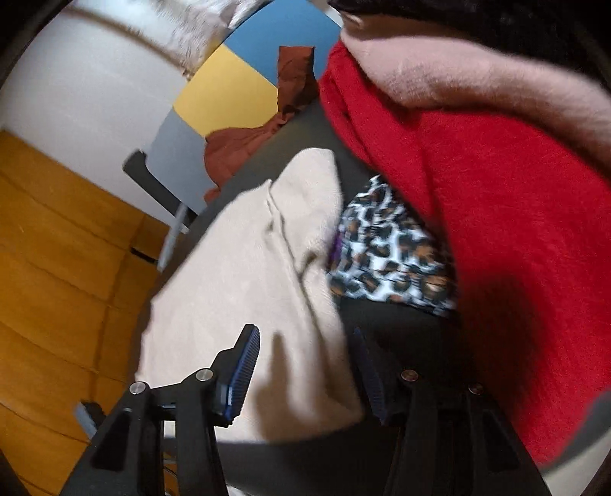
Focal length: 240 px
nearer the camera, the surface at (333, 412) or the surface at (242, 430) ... The surface at (333, 412)
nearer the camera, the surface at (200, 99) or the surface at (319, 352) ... The surface at (319, 352)
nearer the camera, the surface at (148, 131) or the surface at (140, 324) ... The surface at (140, 324)
